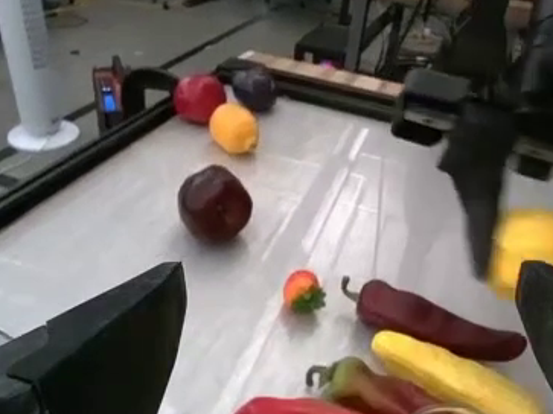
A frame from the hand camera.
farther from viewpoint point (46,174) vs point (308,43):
point (308,43)
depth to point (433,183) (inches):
23.3
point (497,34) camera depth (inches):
23.6
